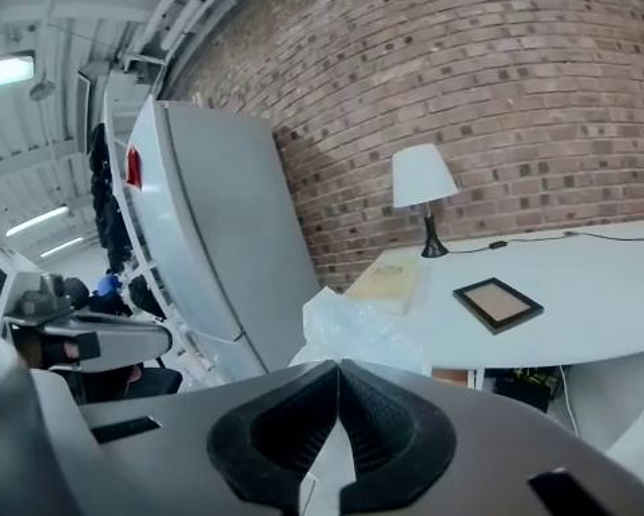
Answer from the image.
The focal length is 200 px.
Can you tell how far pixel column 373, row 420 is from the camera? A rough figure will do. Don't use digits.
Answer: Seven centimetres
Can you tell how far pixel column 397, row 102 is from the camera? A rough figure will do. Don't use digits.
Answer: Sixty-three centimetres
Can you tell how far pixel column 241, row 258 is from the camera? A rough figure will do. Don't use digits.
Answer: Seventy-one centimetres
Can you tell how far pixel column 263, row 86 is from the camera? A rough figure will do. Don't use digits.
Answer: Eighty-seven centimetres
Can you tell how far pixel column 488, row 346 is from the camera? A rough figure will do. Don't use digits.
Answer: Twenty-three centimetres
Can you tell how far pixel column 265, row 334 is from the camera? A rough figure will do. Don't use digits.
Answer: Seventy-five centimetres
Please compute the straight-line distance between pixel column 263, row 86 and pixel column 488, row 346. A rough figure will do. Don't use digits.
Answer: One hundred thirty-five centimetres
